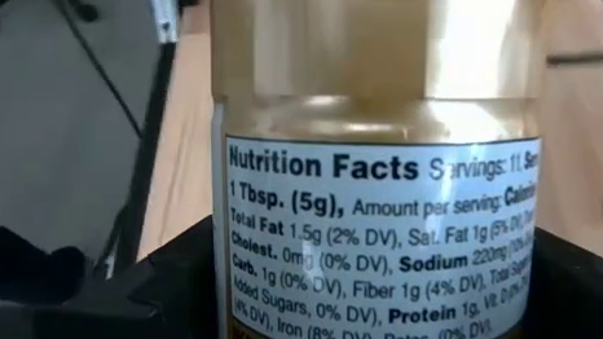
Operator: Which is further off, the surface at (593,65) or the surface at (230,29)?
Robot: the surface at (593,65)
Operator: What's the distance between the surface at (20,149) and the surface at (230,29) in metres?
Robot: ~1.650 m
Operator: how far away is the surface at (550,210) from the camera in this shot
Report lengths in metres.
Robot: ~0.338 m
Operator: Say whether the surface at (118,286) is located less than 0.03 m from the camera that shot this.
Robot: no
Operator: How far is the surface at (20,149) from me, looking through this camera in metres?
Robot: ~1.426 m
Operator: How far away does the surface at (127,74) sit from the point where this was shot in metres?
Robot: ~1.495 m
